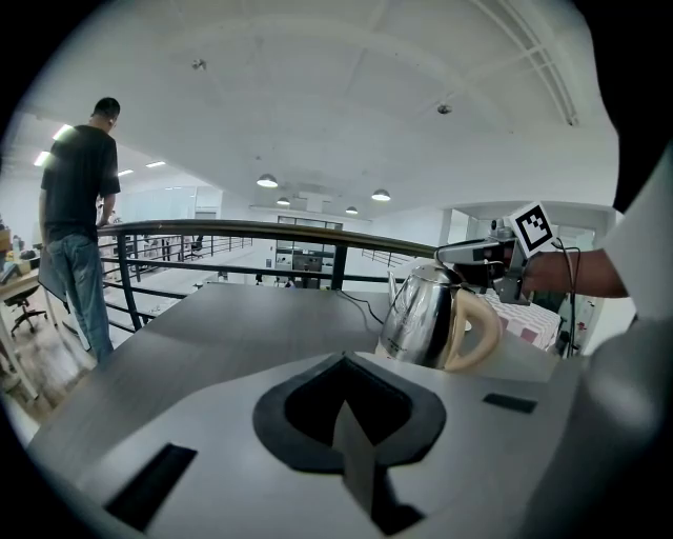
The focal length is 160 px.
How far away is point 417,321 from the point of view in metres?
0.248

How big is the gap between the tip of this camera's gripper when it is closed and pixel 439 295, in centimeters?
20.2

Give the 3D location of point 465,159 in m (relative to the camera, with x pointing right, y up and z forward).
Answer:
(2.591, 2.311, 2.332)

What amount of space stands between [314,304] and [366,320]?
188 millimetres

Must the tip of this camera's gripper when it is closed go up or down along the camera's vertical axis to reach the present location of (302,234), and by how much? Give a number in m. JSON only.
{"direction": "up", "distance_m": 0.231}

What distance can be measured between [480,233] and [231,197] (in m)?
7.916

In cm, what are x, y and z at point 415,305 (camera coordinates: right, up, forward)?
(13.3, -5.8, 25.6)

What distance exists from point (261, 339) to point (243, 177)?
5.799 meters

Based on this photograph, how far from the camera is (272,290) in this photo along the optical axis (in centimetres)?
62.9

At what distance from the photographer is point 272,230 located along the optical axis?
68.2 cm

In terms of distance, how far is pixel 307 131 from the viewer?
2.743 m

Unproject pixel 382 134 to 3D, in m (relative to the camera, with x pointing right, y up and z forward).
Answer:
(0.903, 2.867, 2.632)

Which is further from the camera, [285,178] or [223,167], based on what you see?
[285,178]

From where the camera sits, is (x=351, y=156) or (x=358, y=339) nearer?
(x=358, y=339)

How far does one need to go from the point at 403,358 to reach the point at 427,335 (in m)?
0.061

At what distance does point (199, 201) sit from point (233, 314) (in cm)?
571.2

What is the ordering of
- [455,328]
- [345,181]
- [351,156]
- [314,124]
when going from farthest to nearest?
[345,181] > [351,156] > [314,124] > [455,328]

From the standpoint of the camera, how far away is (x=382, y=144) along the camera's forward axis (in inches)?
116.18

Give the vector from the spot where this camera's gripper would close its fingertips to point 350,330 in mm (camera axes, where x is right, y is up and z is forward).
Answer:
(25, -106, 314)

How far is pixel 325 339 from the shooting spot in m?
0.369

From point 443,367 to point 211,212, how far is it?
234.60 inches

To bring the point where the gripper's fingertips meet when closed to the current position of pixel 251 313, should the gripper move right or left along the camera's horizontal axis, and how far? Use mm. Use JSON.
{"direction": "left", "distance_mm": 263}

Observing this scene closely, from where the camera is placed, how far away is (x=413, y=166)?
3.474 m

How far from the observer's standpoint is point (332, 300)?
1.984 ft

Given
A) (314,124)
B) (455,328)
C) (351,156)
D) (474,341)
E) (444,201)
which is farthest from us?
(351,156)

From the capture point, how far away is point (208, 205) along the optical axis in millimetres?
3905
